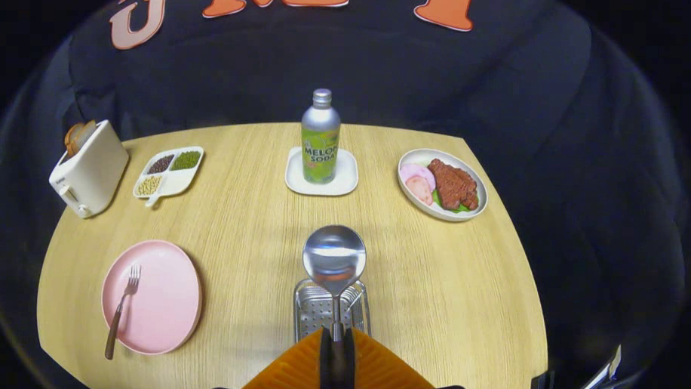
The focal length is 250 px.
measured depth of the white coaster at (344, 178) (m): 0.470
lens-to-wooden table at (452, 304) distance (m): 0.310
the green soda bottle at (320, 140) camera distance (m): 0.371
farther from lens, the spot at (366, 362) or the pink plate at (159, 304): pink plate at (159, 304)
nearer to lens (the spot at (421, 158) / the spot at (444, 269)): spot at (444, 269)
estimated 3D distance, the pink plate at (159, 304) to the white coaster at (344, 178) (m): 0.410
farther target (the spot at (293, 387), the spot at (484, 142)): spot at (484, 142)
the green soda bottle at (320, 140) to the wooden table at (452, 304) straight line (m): 0.349
